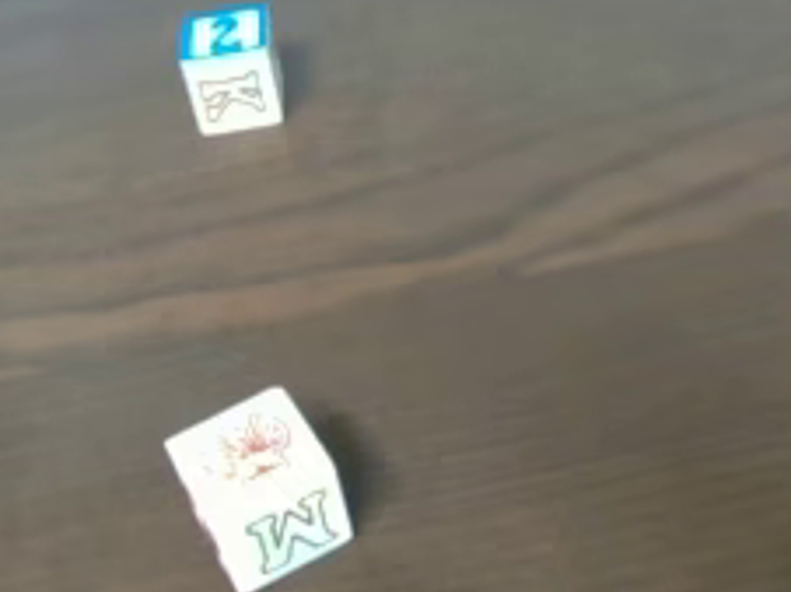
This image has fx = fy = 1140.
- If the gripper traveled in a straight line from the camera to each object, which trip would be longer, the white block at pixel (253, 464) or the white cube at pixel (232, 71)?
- the white cube
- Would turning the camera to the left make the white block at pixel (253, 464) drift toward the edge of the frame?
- no
